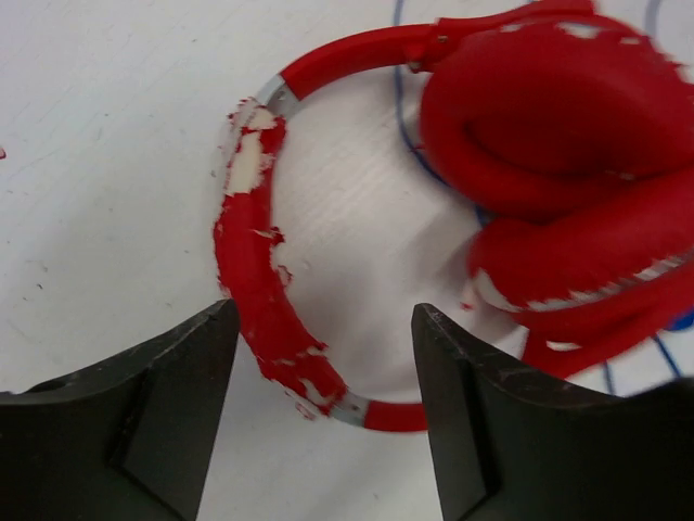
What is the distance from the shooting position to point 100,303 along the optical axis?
0.20m

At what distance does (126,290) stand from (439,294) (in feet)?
0.50

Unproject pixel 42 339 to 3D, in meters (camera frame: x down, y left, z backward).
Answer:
(0.036, 0.145, -0.206)

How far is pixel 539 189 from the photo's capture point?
16.2 cm

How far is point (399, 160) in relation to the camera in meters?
0.20

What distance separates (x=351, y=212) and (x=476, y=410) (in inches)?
5.39

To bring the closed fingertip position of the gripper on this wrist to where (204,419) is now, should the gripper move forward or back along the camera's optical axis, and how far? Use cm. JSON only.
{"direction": "back", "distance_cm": 3.4}

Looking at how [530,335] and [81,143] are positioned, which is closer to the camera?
[530,335]

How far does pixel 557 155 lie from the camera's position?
15.1 cm

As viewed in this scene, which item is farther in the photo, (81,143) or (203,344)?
(81,143)

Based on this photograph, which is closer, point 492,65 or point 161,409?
point 161,409

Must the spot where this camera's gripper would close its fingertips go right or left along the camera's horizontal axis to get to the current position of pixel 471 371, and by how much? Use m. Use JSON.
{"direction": "right", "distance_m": 0.032}

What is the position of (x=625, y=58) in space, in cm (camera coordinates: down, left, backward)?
(-5.9, -8.2, -12.0)

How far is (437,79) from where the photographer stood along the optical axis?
15.2 cm

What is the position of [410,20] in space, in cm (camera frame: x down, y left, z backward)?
(-11.6, -3.4, -20.1)

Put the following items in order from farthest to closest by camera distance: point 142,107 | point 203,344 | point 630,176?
1. point 142,107
2. point 630,176
3. point 203,344

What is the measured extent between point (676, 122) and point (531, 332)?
0.08 metres

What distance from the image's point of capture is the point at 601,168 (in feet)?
0.48

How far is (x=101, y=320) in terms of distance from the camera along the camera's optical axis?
206mm

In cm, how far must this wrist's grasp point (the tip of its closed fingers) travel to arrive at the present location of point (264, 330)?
3.7

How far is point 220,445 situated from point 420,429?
0.10 meters

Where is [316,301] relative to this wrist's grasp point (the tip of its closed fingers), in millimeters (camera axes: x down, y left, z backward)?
(1, 6, -56)

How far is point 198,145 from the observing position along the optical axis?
0.665 feet

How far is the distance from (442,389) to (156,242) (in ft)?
0.51

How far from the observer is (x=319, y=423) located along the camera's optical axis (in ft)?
0.68

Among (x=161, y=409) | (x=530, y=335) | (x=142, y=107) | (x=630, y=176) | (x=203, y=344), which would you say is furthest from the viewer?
(x=142, y=107)

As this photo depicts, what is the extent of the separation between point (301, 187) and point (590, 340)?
136 mm
